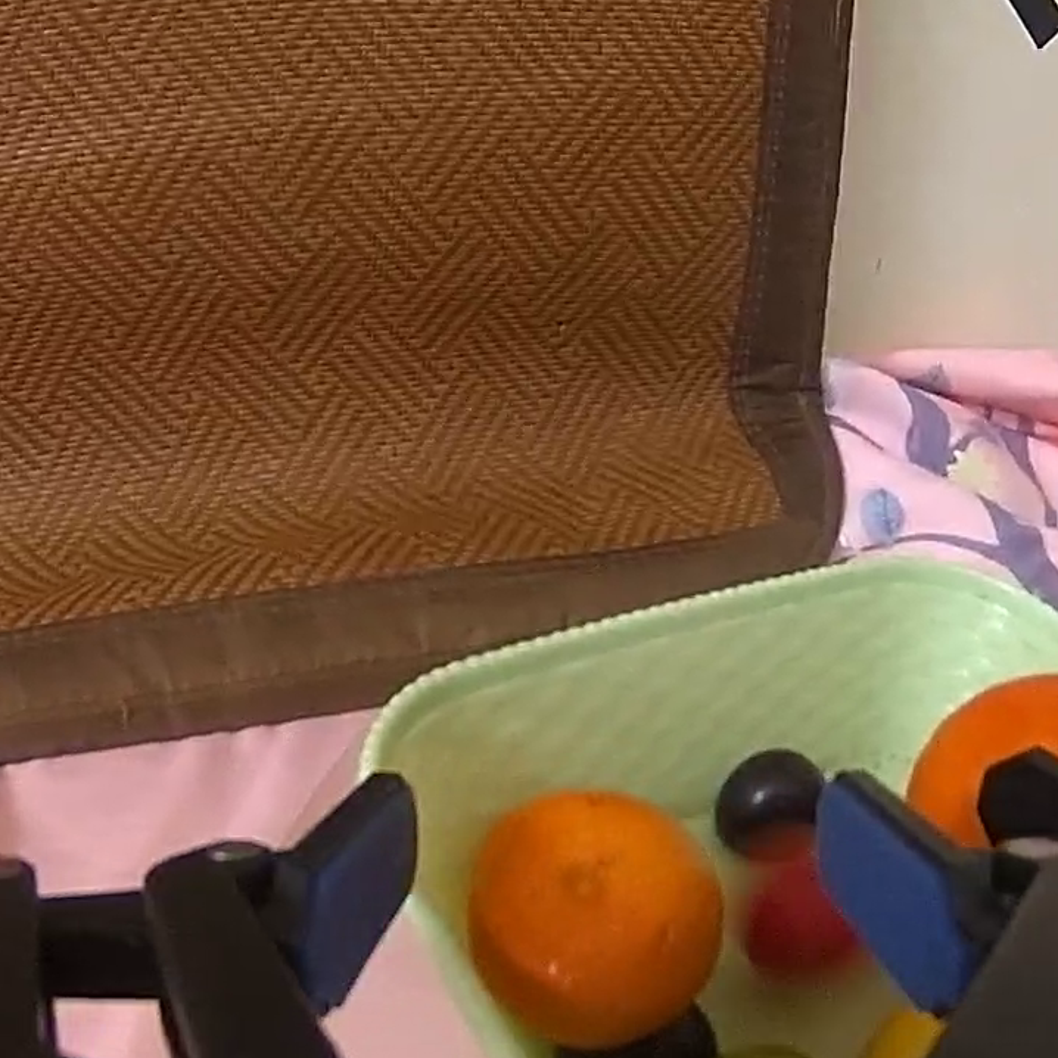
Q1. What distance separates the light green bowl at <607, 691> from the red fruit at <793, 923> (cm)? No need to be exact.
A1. 6

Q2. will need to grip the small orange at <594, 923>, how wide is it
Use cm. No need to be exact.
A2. 4

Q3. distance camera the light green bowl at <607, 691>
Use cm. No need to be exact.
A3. 23

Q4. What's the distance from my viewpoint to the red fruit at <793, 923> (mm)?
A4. 207

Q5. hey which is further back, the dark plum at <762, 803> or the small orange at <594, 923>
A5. dark plum

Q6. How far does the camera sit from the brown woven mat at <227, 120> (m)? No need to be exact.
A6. 0.26

